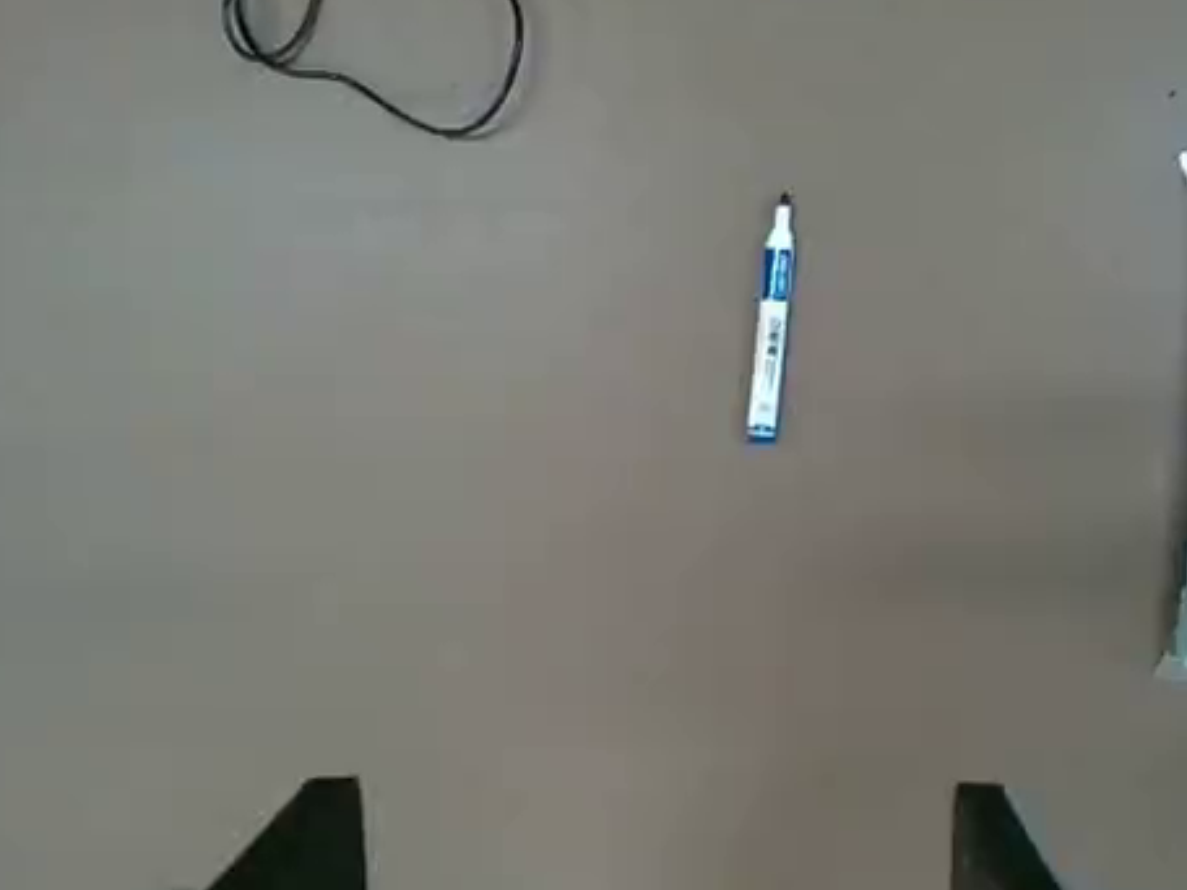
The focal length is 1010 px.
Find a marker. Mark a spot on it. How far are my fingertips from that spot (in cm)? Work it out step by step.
Where the fingertips would meet: pixel (664, 797), depth ≈ 15.6 cm
Marker: pixel (779, 245), depth ≈ 55.3 cm
Forward = object depth − fingertip depth = 55.3 − 15.6 = 39.7 cm
Right of the fingertips ≈ 4.2 cm
Down from the fingertips ≈ -17.3 cm
Total distance = √(forward² + right² + down²) = √(39.7² + 4.2² + (-17.3)²) = 43.5 cm
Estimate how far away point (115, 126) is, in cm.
55.9
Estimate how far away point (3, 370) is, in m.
0.583
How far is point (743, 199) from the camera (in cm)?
55.6
